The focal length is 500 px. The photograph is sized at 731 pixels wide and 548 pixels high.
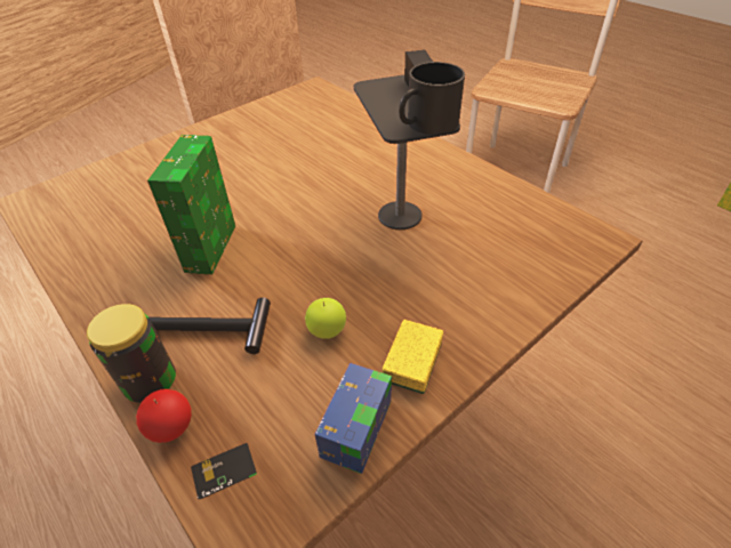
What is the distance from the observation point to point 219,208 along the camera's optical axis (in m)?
1.026

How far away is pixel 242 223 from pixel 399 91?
0.448 metres

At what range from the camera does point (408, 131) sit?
86.6 cm

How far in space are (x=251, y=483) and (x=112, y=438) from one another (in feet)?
3.409

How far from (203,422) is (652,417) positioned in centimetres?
137.7

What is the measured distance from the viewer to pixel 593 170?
246.4 centimetres

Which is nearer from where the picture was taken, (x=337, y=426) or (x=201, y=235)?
(x=337, y=426)

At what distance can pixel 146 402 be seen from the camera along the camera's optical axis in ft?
2.407

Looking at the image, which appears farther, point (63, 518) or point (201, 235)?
point (63, 518)

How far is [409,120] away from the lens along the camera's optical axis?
0.842 meters

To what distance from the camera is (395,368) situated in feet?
2.637

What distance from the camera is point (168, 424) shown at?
2.366ft

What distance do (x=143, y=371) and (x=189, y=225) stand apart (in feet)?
0.952

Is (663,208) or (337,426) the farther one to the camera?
(663,208)

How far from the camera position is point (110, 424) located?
1564 mm

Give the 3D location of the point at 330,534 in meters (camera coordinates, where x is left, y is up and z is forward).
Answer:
(0.092, -0.691, 1.321)

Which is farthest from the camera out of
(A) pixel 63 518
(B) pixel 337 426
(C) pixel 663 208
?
(C) pixel 663 208

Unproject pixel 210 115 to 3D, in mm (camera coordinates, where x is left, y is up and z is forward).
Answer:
(554, 566, 1786)

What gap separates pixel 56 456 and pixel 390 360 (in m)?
1.249

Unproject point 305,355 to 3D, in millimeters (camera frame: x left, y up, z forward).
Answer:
(104, -142, 869)

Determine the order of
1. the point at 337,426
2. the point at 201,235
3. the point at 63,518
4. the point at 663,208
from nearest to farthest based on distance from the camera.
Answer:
the point at 337,426 < the point at 201,235 < the point at 63,518 < the point at 663,208

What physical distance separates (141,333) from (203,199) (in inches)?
12.54

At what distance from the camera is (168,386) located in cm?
81.8
